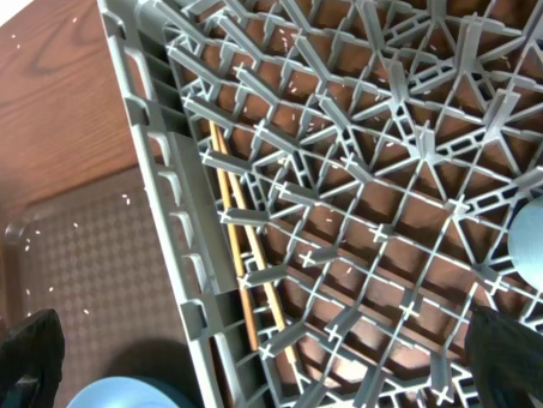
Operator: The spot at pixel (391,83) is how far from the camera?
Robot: 313 millimeters
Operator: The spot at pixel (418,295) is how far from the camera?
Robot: 321 millimeters
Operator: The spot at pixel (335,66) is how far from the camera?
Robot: 365 millimeters
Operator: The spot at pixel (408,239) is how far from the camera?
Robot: 328 millimeters
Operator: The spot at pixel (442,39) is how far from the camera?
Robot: 327 millimeters
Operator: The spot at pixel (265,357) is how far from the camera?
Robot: 363 millimeters
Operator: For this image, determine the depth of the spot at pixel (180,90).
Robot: 422 millimeters
